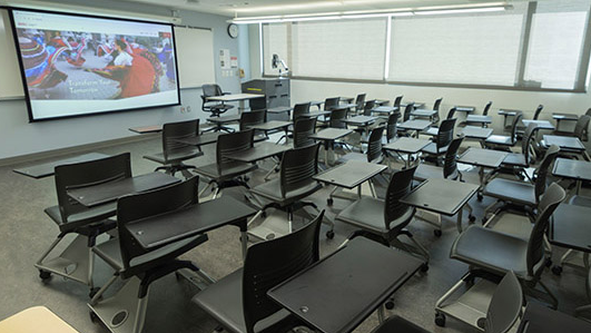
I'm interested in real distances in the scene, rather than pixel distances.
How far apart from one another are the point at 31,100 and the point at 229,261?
18.4 feet

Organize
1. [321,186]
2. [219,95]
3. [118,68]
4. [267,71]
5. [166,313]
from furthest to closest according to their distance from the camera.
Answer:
[267,71] > [219,95] > [118,68] > [321,186] > [166,313]

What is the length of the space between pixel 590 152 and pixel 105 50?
9.55m

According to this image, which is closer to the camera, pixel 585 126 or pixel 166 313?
pixel 166 313

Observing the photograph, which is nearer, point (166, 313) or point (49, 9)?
point (166, 313)

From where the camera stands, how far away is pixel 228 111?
1065 centimetres

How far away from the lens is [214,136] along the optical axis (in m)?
4.93

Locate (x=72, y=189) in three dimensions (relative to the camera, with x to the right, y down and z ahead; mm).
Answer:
(-1586, 178, 2723)

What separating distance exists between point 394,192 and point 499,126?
6.03 metres

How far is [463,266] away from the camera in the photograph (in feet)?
9.62

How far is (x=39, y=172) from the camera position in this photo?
2.97 metres

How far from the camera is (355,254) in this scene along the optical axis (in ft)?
5.72

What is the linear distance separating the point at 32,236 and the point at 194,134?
2029mm

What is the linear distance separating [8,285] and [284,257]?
2.58 meters

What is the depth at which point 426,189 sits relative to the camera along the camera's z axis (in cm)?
286

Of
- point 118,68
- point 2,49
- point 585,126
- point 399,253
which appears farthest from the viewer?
point 118,68

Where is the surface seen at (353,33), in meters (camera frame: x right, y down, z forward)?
(1.52, -3.36, 9.31)

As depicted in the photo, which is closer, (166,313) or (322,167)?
(166,313)

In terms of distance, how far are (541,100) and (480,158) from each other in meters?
4.57

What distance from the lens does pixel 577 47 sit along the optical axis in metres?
6.39

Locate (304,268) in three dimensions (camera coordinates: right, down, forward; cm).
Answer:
(5, 49, 169)

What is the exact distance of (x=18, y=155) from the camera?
21.9ft

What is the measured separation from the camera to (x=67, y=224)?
2.74 metres
